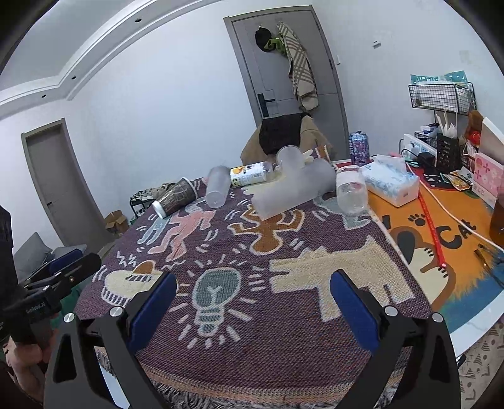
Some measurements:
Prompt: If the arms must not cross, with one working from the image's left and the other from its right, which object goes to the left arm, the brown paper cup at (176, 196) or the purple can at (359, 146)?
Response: The brown paper cup

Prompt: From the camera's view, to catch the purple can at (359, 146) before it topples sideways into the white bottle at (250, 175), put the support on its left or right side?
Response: Left

